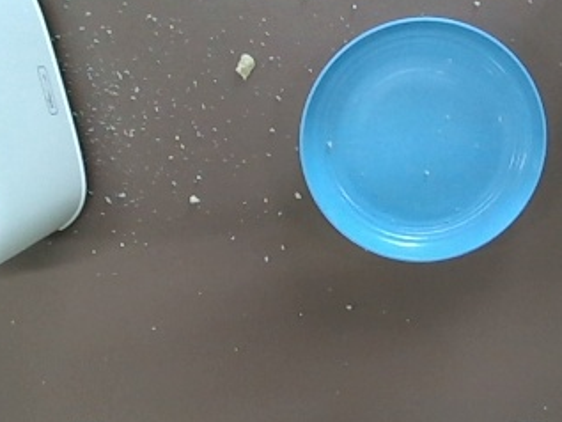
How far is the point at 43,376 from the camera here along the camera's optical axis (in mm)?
655

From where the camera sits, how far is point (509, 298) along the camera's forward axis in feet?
1.928

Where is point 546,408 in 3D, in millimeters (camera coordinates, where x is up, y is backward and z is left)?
(-180, -610, -243)

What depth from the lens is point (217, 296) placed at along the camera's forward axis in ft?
2.025

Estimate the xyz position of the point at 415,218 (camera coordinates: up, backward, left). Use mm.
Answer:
(-6, -572, -114)

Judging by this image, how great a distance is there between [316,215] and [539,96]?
0.691ft

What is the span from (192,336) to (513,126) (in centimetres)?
33.3

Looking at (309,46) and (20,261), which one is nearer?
(309,46)

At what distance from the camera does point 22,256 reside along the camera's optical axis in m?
0.626

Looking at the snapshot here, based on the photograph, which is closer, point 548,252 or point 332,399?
point 548,252

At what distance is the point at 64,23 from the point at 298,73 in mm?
193

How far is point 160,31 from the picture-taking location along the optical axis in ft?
1.845

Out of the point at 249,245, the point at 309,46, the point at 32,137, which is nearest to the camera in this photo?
the point at 32,137

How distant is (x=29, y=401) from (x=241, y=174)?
294 millimetres

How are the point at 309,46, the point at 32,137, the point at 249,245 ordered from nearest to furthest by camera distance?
the point at 32,137, the point at 309,46, the point at 249,245

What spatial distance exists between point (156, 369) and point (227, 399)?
7.0 centimetres

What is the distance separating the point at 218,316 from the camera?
24.47 inches

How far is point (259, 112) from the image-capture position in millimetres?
571

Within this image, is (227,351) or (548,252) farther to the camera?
(227,351)

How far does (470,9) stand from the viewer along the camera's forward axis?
20.89 inches

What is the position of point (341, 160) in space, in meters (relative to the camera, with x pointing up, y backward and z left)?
(0.042, -0.566, -0.051)

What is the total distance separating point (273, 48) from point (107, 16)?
137 millimetres

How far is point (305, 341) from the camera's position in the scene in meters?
0.619
